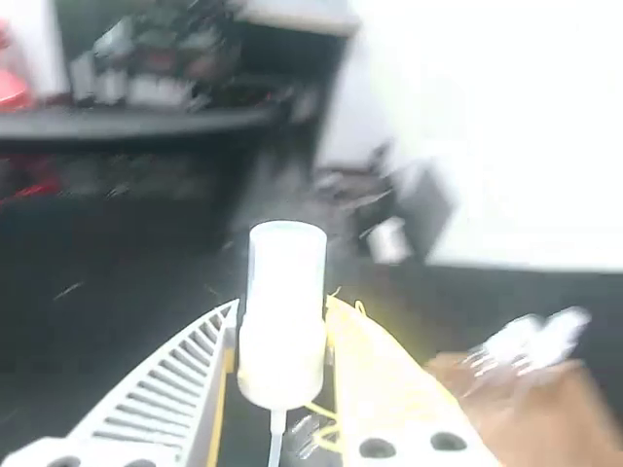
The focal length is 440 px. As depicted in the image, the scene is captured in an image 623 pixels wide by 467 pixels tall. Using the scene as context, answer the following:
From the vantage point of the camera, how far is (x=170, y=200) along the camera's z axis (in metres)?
0.585

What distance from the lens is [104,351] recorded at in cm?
41.8

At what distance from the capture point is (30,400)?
1.222 feet

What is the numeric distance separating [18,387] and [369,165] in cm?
156.8

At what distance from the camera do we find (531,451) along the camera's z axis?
1.414 feet

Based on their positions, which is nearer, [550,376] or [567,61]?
[550,376]

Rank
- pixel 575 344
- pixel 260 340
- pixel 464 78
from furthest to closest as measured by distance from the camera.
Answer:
1. pixel 464 78
2. pixel 575 344
3. pixel 260 340

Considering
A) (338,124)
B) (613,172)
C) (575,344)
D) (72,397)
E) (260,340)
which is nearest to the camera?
(260,340)

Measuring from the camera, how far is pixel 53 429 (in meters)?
0.359

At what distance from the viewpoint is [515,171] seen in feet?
3.496

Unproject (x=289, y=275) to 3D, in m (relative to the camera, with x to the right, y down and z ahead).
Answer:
(-0.003, 0.013, 0.113)

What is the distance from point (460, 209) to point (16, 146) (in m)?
1.128

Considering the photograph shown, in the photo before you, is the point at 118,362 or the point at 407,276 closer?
the point at 118,362

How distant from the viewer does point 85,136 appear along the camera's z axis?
472 mm

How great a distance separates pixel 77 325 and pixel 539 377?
1.524 feet

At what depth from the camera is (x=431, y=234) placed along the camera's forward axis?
1.435m

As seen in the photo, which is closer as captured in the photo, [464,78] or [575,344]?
[575,344]

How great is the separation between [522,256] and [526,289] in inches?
19.41

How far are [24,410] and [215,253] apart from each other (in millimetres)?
243

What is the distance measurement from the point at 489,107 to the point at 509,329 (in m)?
0.805

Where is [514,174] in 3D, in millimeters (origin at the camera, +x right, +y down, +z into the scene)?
(515, -125, 1069)

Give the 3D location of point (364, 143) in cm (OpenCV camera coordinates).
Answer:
(26.2, -33.8, 180.6)

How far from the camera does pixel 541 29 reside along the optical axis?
970mm
